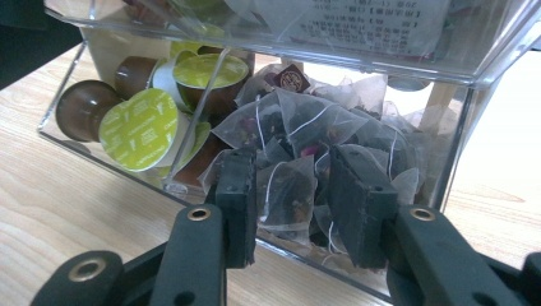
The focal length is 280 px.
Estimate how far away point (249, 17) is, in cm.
12.2
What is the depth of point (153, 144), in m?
0.163
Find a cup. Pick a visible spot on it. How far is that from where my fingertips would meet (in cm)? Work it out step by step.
Where the fingertips would meet: pixel (291, 174), depth ≈ 11.2 cm
Cup: pixel (87, 100), depth ≈ 21.0 cm
Ahead = object depth − fingertip depth = 21.0 − 11.2 = 9.8 cm
Right of the fingertips ≈ -14.8 cm
Down from the fingertips ≈ -4.9 cm
Distance = √(ahead² + right² + down²) = √(9.8² + (-14.8)² + (-4.9)²) = 18.4 cm
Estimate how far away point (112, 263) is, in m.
0.058
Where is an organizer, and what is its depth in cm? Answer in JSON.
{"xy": [438, 50], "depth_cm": 9.5}
